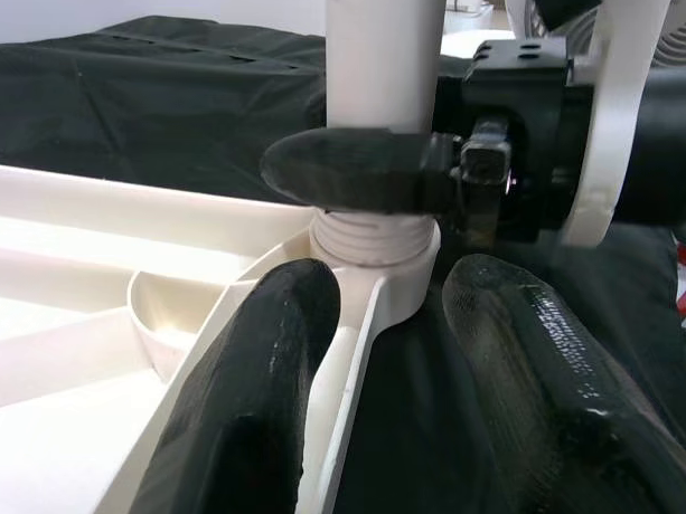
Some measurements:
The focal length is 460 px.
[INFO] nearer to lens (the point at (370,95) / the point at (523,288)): point at (523,288)
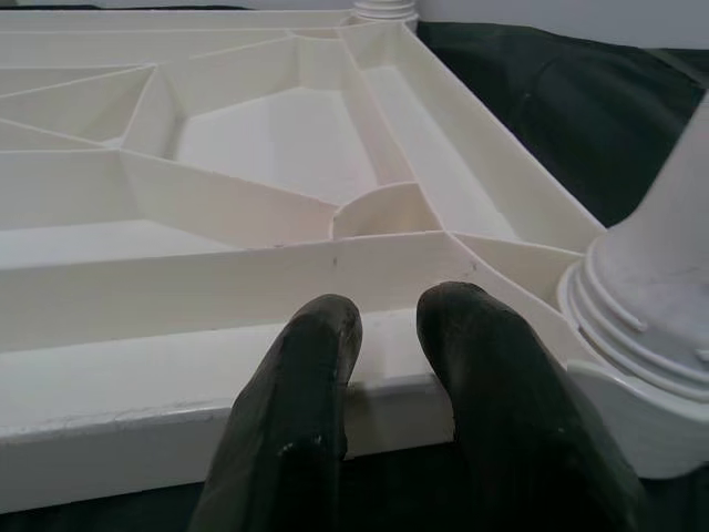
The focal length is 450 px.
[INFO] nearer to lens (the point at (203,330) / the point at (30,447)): point at (30,447)
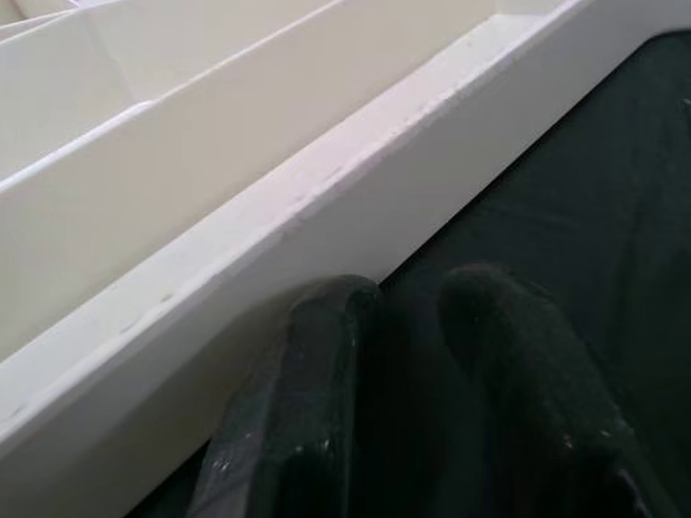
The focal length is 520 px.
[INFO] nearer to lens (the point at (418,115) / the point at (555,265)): point at (418,115)
